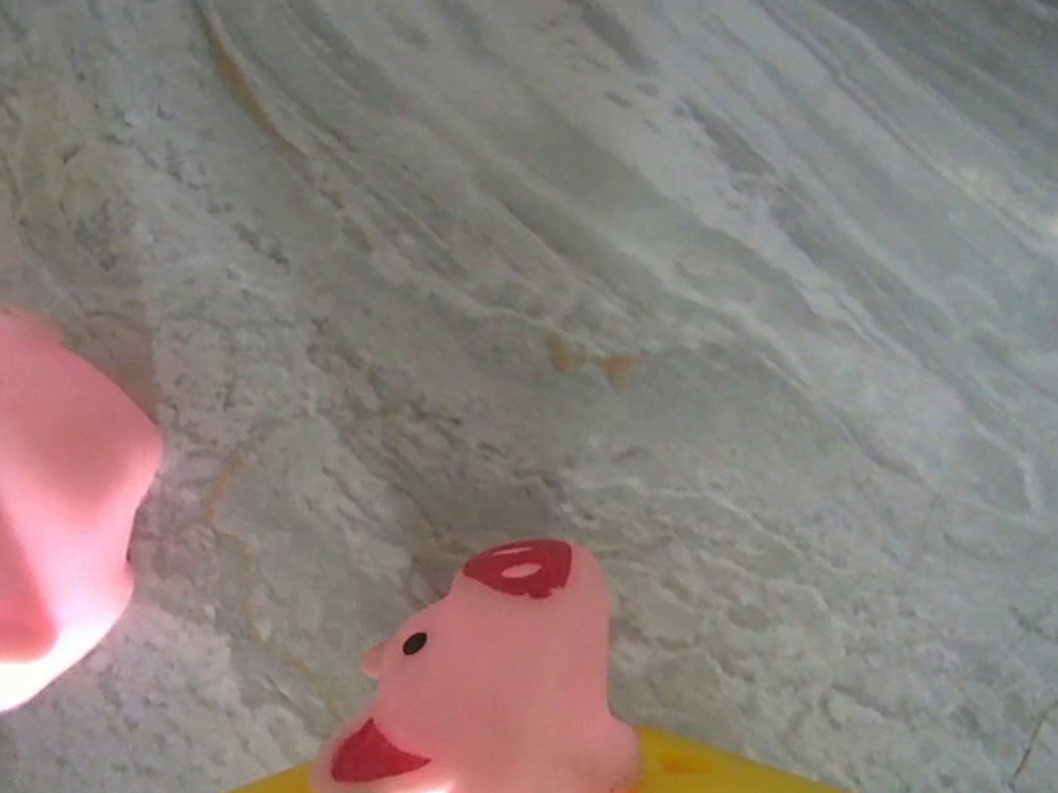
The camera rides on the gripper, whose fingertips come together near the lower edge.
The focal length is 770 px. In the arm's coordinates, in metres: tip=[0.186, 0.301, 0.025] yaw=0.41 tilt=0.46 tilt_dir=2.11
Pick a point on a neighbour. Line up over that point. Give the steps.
Neighbour: at (4, 525)
Where the gripper would land: (517, 767)
Error right in the image ≈ -0.053 m
Error up in the image ≈ 0.031 m
Image right, in the arm's axes = (cos(yaw), sin(yaw)) = (cos(0.41), sin(0.41)) = (0.917, 0.399)
Image up, in the arm's axes = (-sin(yaw), cos(yaw)) = (-0.399, 0.917)
Move = error right × image right + error up × image up = -0.053 × (0.917, 0.399) + 0.031 × (-0.399, 0.917) = (-0.061, 0.007) m
Goal = tip + move = (0.186, 0.301) + (-0.061, 0.007) = (0.125, 0.308) m
Distance to move = √((-0.061)² + 0.007²) = 0.061 m
Lined up before the move (within 0.02 m)? 0.061 ≥ 0.02, so no
